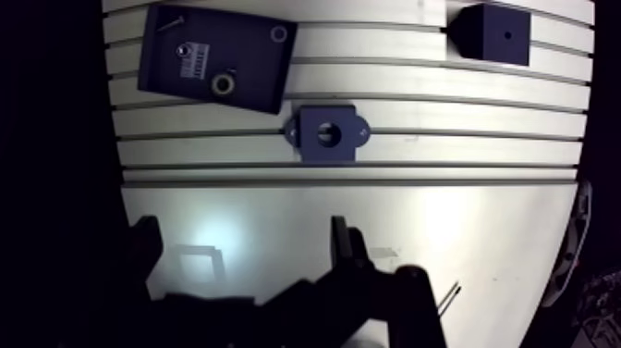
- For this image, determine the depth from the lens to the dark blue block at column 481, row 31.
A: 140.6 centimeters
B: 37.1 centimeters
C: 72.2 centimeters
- B: 37.1 centimeters
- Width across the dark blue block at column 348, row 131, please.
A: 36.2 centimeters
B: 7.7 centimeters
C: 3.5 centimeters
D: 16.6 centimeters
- B: 7.7 centimeters
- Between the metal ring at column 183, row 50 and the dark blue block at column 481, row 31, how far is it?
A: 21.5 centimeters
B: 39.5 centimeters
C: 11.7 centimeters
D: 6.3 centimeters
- B: 39.5 centimeters
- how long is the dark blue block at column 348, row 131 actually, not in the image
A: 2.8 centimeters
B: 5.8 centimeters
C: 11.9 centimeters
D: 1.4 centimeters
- C: 11.9 centimeters
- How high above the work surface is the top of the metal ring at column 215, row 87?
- 1.8 centimeters
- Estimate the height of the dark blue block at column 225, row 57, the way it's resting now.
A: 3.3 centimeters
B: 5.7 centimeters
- A: 3.3 centimeters
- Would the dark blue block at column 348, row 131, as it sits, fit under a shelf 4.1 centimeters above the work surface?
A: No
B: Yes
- B: Yes
